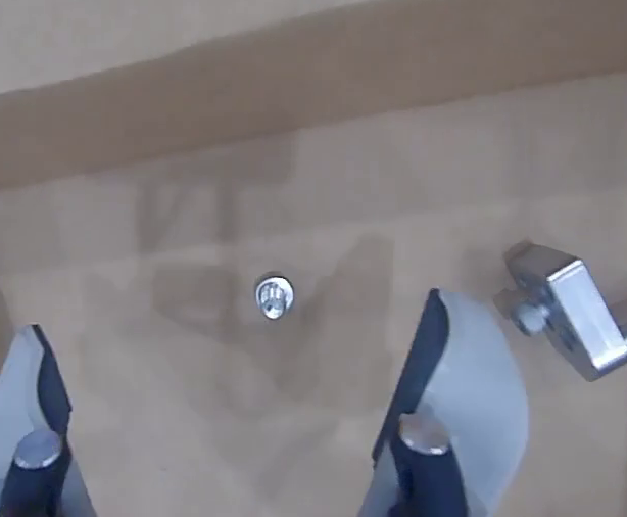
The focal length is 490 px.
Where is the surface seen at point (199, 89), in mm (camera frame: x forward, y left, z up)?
(106, 23, 36)

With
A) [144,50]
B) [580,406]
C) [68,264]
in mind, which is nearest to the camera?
[144,50]

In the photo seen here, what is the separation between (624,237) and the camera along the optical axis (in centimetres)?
16.6

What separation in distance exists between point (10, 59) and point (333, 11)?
2.25 inches

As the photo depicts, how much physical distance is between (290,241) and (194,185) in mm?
35

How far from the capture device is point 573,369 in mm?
172

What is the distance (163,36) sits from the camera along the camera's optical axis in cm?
8.5

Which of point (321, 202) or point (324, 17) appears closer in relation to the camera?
point (324, 17)

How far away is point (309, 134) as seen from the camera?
0.15 meters

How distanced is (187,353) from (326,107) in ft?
0.28

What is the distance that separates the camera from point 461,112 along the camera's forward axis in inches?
6.13

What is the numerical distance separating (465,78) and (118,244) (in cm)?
10.7

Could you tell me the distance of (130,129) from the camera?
119 mm

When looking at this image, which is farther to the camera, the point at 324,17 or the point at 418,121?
the point at 418,121

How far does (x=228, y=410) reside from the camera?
16.5 cm

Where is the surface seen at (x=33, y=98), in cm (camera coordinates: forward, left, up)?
(8.9, 5.3, 3.2)

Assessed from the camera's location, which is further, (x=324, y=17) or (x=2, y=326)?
(x=2, y=326)

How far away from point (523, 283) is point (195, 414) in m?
0.11

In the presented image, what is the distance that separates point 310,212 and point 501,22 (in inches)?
2.69

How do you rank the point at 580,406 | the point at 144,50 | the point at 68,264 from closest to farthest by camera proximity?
the point at 144,50
the point at 68,264
the point at 580,406

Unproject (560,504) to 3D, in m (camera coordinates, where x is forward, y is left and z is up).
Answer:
(0.181, -0.088, -0.087)

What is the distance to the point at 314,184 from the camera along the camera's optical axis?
0.15 m

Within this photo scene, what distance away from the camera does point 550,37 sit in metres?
0.12
